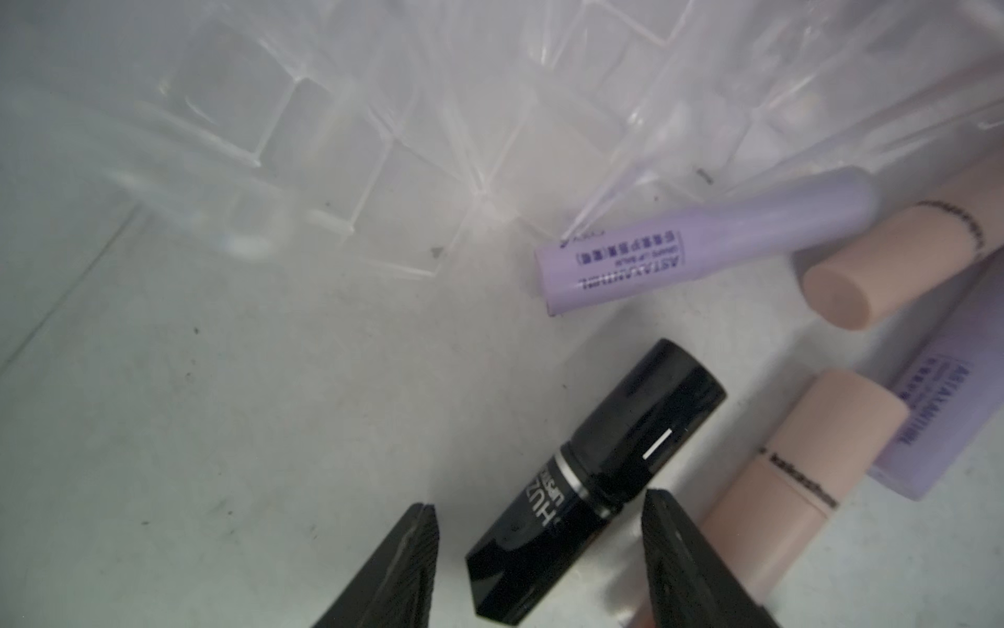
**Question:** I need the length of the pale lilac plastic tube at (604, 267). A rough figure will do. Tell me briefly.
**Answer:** Roughly 9 cm.

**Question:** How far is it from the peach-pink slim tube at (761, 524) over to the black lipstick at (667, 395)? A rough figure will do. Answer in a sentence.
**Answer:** The distance is about 4 cm.

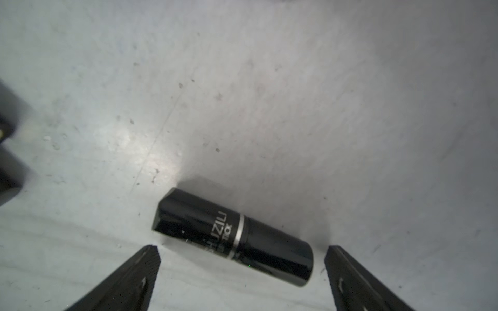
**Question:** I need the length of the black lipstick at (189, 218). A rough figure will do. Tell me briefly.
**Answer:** Roughly 8 cm.

